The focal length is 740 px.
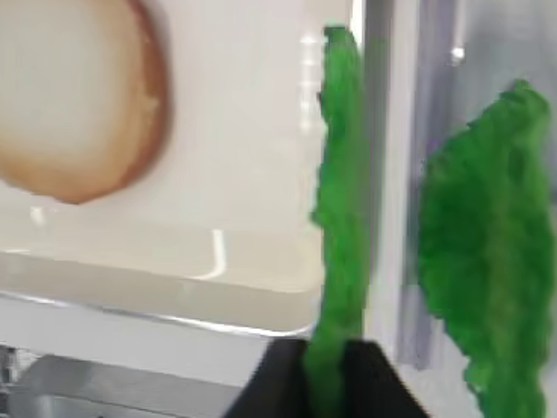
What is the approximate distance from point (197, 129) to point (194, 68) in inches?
0.93

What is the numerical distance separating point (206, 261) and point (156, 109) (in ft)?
0.219

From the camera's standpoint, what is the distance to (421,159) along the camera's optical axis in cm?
27.9

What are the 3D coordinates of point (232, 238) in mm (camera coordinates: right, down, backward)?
(-19, 12, -307)

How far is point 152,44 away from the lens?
28.8 cm

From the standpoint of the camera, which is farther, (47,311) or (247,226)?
(47,311)

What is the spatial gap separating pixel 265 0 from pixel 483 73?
0.281ft

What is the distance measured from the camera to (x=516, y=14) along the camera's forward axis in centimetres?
25.9

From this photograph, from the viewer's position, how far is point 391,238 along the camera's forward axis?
0.288m

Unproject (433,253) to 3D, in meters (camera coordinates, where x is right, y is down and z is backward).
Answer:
(0.056, 0.016, -0.264)

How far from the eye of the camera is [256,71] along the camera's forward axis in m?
0.289

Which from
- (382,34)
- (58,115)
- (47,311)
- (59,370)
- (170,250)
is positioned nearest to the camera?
(382,34)

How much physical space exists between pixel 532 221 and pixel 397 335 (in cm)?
10.5

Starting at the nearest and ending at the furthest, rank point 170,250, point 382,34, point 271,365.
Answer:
point 271,365, point 382,34, point 170,250

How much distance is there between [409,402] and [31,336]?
0.289 meters

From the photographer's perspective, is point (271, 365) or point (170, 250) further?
point (170, 250)

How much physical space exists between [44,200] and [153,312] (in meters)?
0.074

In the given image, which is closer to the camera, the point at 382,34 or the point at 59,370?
the point at 382,34

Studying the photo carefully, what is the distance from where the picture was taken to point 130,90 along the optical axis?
28.7 cm

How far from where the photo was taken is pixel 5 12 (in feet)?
0.961

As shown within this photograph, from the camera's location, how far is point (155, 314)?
297 mm

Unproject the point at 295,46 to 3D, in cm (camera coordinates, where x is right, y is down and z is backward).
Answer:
(0.7, -6.1, -28.2)

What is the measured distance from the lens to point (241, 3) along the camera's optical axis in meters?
0.285
